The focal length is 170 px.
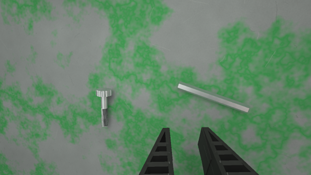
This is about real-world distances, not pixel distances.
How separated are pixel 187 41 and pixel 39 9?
14.9 centimetres

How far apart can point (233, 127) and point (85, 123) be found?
14.4 centimetres

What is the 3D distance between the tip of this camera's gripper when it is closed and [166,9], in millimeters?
100

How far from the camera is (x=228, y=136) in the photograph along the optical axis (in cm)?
14.6

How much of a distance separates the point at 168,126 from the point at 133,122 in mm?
35

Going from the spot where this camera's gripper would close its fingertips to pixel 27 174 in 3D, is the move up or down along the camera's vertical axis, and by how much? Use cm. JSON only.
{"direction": "down", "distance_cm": 8.1}

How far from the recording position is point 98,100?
0.562 feet

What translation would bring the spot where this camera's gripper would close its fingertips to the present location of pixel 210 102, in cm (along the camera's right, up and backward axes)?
(3.0, 1.6, -4.3)

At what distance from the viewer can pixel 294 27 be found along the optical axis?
120 millimetres

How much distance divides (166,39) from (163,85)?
3.9cm

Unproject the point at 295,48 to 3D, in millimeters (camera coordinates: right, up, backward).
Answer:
(100, 28, -123)

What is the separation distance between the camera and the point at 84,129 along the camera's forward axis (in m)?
0.182

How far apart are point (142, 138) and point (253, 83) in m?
0.109

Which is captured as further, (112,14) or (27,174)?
(27,174)

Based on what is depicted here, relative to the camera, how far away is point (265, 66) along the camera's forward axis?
129mm

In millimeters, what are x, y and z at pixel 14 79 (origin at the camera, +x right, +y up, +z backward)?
(-159, 10, -194)

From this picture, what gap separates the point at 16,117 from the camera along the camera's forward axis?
204 mm

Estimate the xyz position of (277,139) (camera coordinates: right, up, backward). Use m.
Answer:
(0.097, -0.041, -0.137)

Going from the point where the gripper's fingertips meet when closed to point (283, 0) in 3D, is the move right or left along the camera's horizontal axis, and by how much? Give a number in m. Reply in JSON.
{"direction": "right", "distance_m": 0.072}

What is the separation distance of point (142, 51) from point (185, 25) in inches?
1.65

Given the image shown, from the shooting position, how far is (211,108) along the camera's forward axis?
145mm

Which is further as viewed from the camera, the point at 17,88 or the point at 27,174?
the point at 27,174

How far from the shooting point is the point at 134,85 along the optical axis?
159 mm

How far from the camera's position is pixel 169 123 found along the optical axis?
157mm

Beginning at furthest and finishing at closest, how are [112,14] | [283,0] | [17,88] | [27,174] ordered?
[27,174], [17,88], [112,14], [283,0]

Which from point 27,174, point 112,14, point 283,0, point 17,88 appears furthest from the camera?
point 27,174
